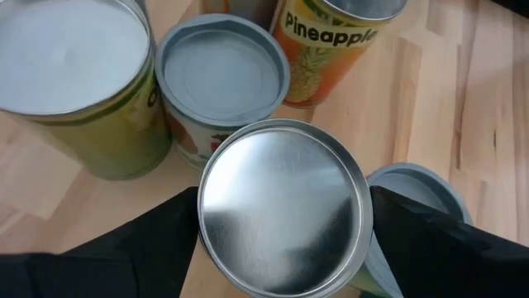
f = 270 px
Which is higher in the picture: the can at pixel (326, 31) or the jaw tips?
the can at pixel (326, 31)
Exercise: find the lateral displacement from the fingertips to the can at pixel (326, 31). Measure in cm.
right by 2.5 centimeters
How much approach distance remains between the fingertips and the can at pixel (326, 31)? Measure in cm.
6.8 centimeters
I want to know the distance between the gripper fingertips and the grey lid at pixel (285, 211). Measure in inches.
0.4 inches
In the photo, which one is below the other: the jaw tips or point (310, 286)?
point (310, 286)
